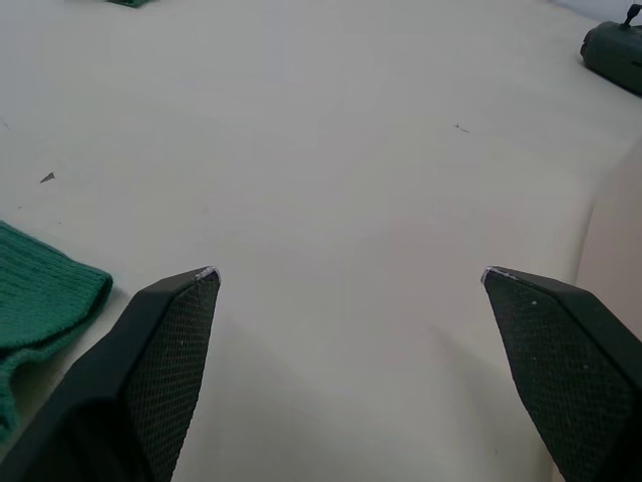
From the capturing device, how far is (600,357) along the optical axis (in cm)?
6.1

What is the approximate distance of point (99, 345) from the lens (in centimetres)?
6.2

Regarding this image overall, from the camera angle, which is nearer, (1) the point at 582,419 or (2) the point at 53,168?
(1) the point at 582,419

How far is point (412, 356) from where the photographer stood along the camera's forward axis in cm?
13.0

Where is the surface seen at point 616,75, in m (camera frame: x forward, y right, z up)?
(0.362, 0.277, 0.154)

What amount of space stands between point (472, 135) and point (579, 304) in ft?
0.660

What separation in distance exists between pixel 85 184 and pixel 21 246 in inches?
1.66

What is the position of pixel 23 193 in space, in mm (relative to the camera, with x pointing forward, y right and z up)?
(156, -119, 19)

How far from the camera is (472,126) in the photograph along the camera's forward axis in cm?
25.7

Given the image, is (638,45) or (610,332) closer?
(610,332)

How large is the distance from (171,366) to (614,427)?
7.2 cm

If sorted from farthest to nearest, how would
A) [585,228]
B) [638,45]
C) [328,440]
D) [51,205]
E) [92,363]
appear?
[638,45], [585,228], [51,205], [328,440], [92,363]

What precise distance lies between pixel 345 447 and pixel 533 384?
5.1cm

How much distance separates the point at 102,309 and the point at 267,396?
6.4cm

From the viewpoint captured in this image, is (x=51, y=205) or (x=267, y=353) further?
(x=51, y=205)

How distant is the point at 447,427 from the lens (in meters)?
0.110

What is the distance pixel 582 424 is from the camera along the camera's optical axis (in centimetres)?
6.5

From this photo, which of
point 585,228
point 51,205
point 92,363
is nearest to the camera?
point 92,363

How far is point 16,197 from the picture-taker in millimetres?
154

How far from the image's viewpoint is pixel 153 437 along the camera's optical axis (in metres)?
0.062

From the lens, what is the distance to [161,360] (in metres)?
0.065

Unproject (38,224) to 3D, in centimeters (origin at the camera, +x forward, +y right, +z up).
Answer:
(14.7, -10.6, 0.6)

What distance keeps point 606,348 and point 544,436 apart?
0.025 metres
